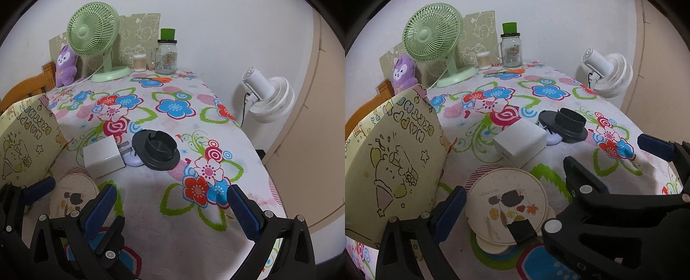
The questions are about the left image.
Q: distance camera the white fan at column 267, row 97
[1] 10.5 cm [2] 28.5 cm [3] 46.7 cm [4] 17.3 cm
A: 3
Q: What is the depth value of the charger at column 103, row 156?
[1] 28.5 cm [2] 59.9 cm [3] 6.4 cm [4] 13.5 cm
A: 4
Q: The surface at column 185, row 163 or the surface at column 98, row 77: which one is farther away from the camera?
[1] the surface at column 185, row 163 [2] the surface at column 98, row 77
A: 2
